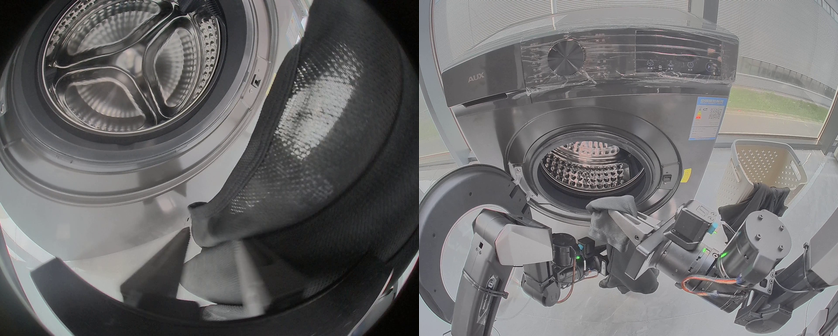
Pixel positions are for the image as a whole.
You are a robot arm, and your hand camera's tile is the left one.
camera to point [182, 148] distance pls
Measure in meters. 0.173
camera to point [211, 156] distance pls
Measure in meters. 0.226
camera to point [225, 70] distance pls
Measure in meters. 0.168
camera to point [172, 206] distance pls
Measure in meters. 0.241
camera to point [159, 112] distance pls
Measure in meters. 0.383
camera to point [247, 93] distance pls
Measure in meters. 0.184
